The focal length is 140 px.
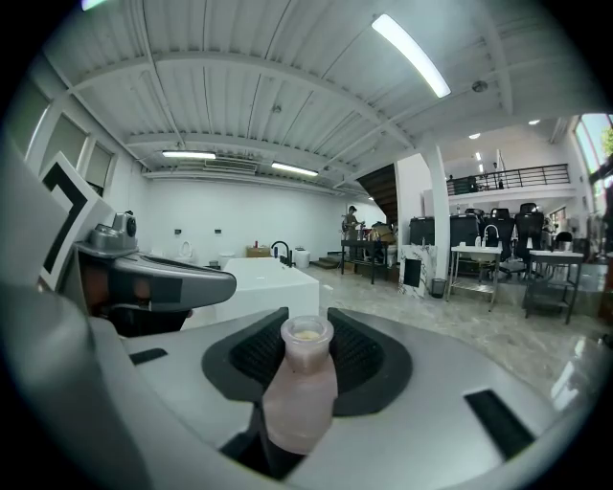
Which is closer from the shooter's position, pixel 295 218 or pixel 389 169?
pixel 389 169

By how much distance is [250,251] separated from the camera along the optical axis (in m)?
3.592

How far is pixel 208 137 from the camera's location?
2222mm

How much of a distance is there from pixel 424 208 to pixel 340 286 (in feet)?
10.697

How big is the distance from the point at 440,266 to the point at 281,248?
4.147m

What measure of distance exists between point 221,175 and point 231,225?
4.722 ft

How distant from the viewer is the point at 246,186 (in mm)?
4122

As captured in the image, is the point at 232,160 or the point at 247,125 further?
the point at 232,160

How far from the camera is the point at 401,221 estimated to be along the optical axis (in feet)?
9.598

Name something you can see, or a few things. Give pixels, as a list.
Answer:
- small pale pink bottle (300,384)

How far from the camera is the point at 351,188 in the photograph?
515.7 cm

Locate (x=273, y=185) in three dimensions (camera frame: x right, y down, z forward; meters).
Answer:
(-1.139, -1.834, 4.482)

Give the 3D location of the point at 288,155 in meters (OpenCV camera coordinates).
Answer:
(-0.454, -1.988, 3.053)

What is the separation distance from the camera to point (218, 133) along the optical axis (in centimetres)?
229.3

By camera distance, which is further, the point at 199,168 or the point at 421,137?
the point at 199,168

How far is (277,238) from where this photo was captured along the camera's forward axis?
4.586 m

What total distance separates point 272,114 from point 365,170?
2.690 m

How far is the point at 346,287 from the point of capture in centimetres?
280.5
